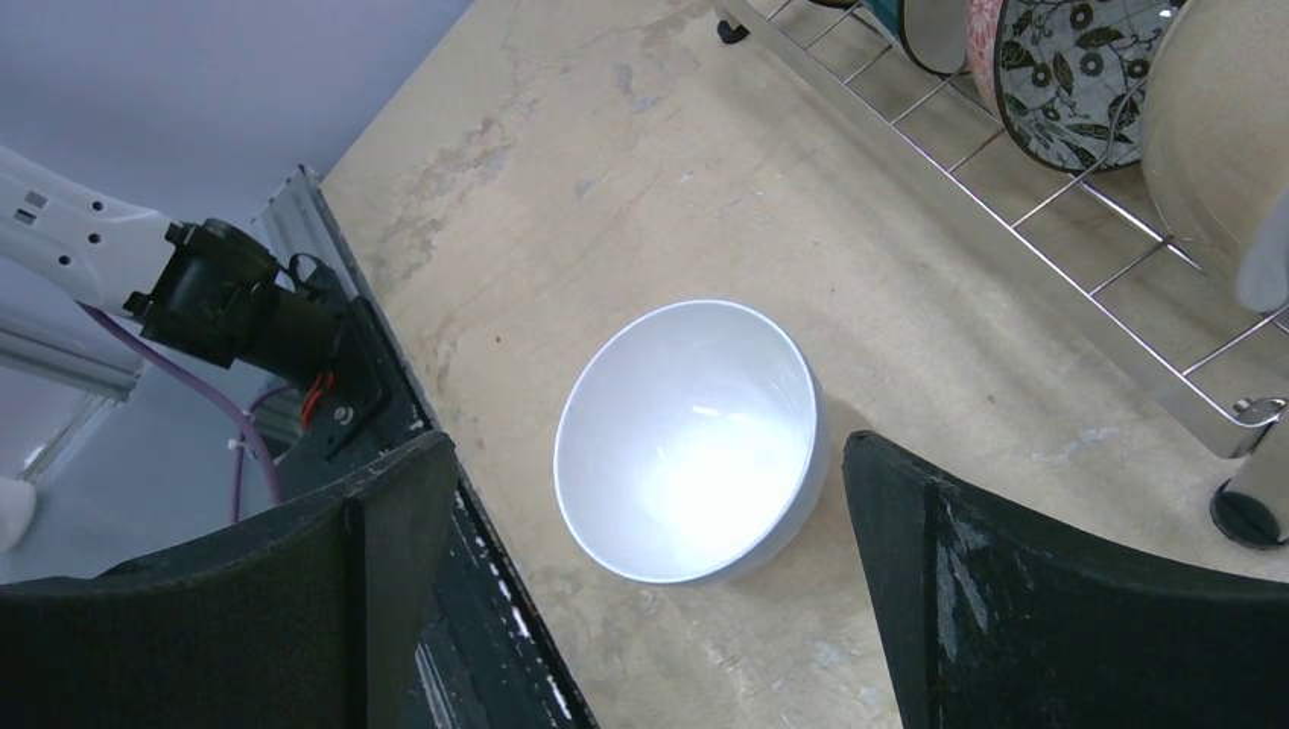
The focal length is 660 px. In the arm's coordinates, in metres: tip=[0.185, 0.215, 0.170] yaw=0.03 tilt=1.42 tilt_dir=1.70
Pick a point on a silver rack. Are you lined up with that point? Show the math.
Silver rack: at (1228, 426)
Going straight down, the gripper lands at: (855, 569)
Error right in the picture ≈ 0.119 m
Error up in the picture ≈ 0.011 m
Picture right, in the arm's axes = (cos(yaw), sin(yaw)) = (cos(0.03), sin(0.03)) = (1.000, 0.030)
Picture up, in the arm's axes = (-sin(yaw), cos(yaw)) = (-0.030, 1.000)
Move = error right × picture right + error up × picture up = 0.119 × (1.000, 0.030) + 0.011 × (-0.030, 1.000) = (0.119, 0.015) m
New position = tip + move = (0.185, 0.215) + (0.119, 0.015) = (0.304, 0.230) m
Distance to move = √(0.119² + 0.015²) = 0.120 m
Lined up (within 0.02 m)? 0.120 ≥ 0.02, so no
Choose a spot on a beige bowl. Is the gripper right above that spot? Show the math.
Beige bowl: at (1215, 160)
Going straight down, the gripper lands at: (855, 569)
Error right in the picture ≈ 0.130 m
Error up in the picture ≈ 0.063 m
Picture right, in the arm's axes = (cos(yaw), sin(yaw)) = (cos(0.03), sin(0.03)) = (1.000, 0.030)
Picture up, in the arm's axes = (-sin(yaw), cos(yaw)) = (-0.030, 1.000)
Move = error right × picture right + error up × picture up = 0.130 × (1.000, 0.030) + 0.063 × (-0.030, 1.000) = (0.128, 0.067) m
New position = tip + move = (0.185, 0.215) + (0.128, 0.067) = (0.313, 0.282) m
Distance to move = √(0.128² + 0.067²) = 0.144 m
Lined up (within 0.02 m)? 0.144 ≥ 0.02, so no
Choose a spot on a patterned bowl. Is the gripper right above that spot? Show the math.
Patterned bowl: at (1058, 52)
Going straight down, the gripper lands at: (855, 569)
Error right in the picture ≈ 0.121 m
Error up in the picture ≈ 0.168 m
Picture right, in the arm's axes = (cos(yaw), sin(yaw)) = (cos(0.03), sin(0.03)) = (1.000, 0.030)
Picture up, in the arm's axes = (-sin(yaw), cos(yaw)) = (-0.030, 1.000)
Move = error right × picture right + error up × picture up = 0.121 × (1.000, 0.030) + 0.168 × (-0.030, 1.000) = (0.116, 0.172) m
New position = tip + move = (0.185, 0.215) + (0.116, 0.172) = (0.301, 0.387) m
Distance to move = √(0.116² + 0.172²) = 0.207 m
Lined up (within 0.02 m)? 0.207 ≥ 0.02, so no
